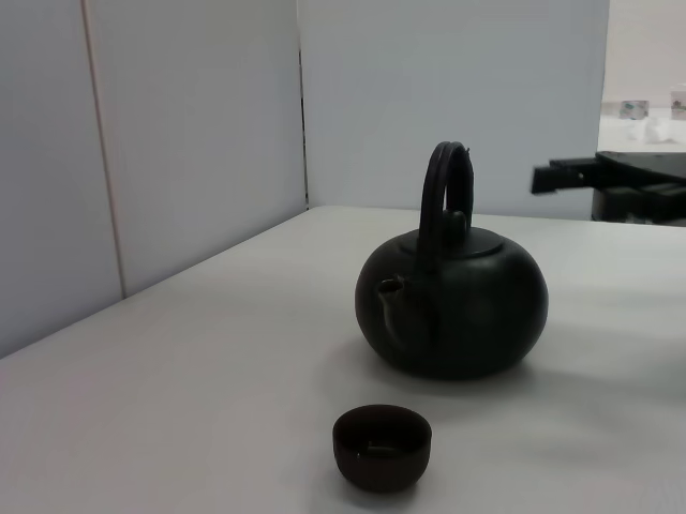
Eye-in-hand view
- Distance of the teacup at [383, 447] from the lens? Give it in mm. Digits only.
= 371
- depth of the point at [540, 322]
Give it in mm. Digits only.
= 442
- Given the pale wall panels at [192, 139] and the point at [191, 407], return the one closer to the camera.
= point at [191, 407]
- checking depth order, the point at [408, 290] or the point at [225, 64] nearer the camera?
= point at [408, 290]
